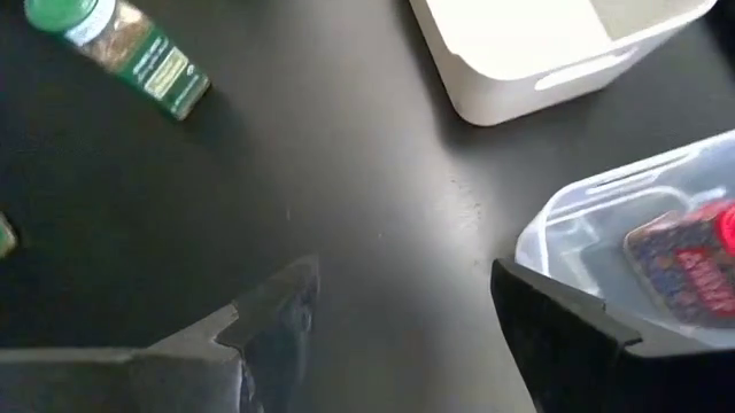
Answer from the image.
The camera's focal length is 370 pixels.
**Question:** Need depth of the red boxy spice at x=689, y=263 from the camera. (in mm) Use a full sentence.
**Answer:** The depth of the red boxy spice at x=689, y=263 is 197 mm.

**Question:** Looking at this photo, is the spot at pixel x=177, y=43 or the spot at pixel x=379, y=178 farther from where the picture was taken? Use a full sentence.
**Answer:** Comparing the spot at pixel x=379, y=178 and the spot at pixel x=177, y=43, the more distant object is the spot at pixel x=177, y=43.

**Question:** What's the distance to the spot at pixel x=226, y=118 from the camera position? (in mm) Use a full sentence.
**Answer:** The distance from the camera to the spot at pixel x=226, y=118 is 301 mm.

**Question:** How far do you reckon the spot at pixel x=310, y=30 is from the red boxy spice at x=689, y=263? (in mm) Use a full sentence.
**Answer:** The segment joining the spot at pixel x=310, y=30 and the red boxy spice at x=689, y=263 has a length of 306 mm.

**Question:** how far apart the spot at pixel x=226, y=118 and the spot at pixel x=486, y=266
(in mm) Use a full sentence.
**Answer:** The 3D distance between the spot at pixel x=226, y=118 and the spot at pixel x=486, y=266 comes to 230 mm.

